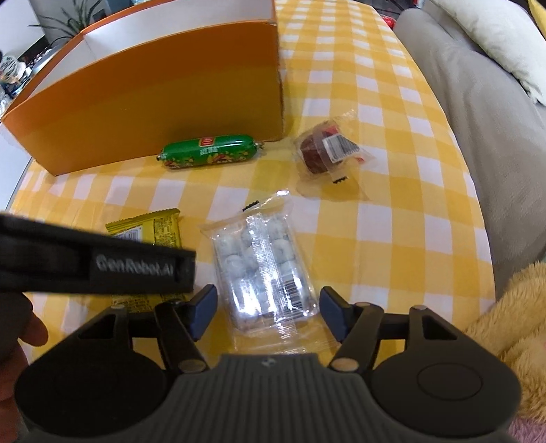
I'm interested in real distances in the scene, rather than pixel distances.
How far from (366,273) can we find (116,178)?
239 mm

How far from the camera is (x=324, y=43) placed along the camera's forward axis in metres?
0.321

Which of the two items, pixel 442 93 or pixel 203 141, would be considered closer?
pixel 203 141

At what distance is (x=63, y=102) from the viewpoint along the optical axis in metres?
0.153

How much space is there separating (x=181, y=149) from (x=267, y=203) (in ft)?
0.286

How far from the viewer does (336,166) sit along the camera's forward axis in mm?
170

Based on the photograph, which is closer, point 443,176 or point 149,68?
point 149,68

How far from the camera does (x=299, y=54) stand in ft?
1.004

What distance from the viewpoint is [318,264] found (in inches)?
6.83

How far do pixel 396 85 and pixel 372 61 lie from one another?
63 mm

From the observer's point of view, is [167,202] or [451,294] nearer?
[451,294]

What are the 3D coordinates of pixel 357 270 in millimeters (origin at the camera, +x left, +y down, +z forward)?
(-58, 33, 170)

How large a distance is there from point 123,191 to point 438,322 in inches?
9.94

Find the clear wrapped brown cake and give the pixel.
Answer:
(325, 152)

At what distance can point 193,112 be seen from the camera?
7.51 inches

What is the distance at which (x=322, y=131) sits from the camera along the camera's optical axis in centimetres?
17.4

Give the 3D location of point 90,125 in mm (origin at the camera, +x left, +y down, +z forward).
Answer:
(165, -89, 184)

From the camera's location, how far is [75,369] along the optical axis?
43 millimetres
